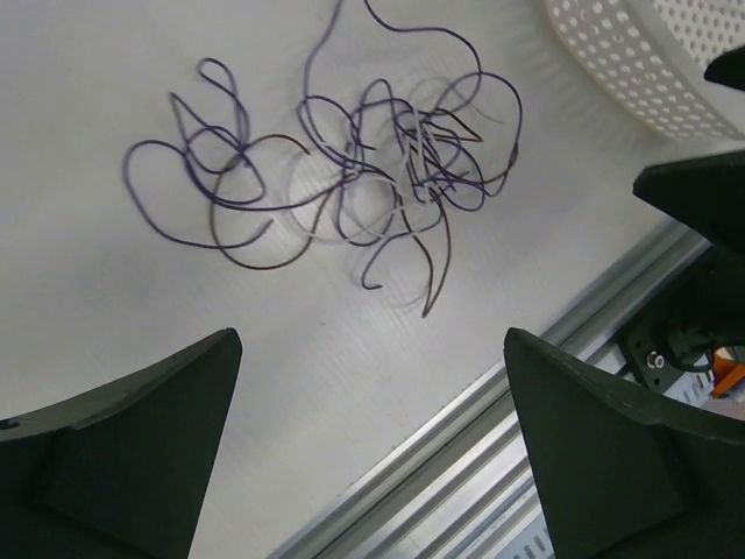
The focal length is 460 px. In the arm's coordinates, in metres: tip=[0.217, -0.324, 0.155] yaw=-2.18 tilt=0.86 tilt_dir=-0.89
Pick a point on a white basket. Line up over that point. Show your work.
White basket: at (647, 49)
Spot straight below the gripper: (302, 298)
Gap right in the image: about 0.190 m
Gap up in the image: about 0.147 m
Image right, in the arm's axes = (cos(yaw), sin(yaw)) = (cos(-2.18), sin(-2.18)) = (-0.572, -0.820)
Image up, in the arm's axes = (-sin(yaw), cos(yaw)) = (0.820, -0.572)
Move = gap right * image right + gap up * image up = 0.190 * (-0.572, -0.820) + 0.147 * (0.820, -0.572) = (0.012, -0.240) m
Goal = tip + move = (0.217, -0.324) + (0.012, -0.240) = (0.229, -0.564) m
Distance to move = sqrt(0.012^2 + (-0.240)^2) = 0.240 m
Already lined up (within 0.02 m)? 0.240 >= 0.02, so no
